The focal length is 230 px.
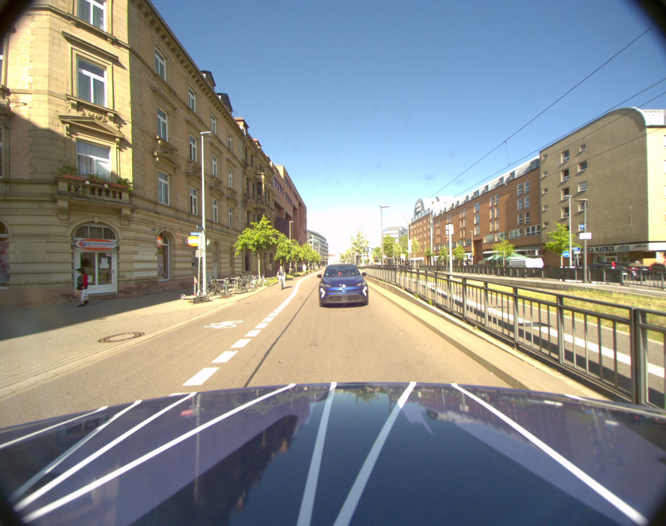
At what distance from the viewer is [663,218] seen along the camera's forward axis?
2512 cm

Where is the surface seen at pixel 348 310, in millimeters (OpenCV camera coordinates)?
(504, 1615, 8412)

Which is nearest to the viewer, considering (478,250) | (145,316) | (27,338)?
(27,338)

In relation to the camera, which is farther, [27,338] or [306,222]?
[306,222]

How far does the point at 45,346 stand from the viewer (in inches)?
212

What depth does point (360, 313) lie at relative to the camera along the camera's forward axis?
25.4 ft

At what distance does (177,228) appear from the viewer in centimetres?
1520

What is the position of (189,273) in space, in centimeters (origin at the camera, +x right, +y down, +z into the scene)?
(-1012, 55, 1638)

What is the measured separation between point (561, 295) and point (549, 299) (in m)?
1.92

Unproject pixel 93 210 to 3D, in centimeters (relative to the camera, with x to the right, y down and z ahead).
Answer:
(-1117, -254, 1083)

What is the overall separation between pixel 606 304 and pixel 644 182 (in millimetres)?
31056

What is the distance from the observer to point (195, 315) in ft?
28.2

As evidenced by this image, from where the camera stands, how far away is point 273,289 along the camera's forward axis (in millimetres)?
17885

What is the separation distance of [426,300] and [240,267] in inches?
844

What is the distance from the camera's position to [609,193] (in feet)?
93.8

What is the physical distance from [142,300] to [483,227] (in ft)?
205

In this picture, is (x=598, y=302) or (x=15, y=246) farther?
(x=15, y=246)

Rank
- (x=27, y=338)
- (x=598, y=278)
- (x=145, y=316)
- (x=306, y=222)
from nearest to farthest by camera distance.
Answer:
(x=27, y=338) → (x=145, y=316) → (x=598, y=278) → (x=306, y=222)

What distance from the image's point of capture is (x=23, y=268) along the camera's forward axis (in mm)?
9809

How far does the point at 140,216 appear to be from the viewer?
12.4 metres

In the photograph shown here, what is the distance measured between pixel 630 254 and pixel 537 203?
50.3 feet

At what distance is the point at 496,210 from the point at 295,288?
169 feet

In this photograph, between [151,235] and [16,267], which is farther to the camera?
[151,235]
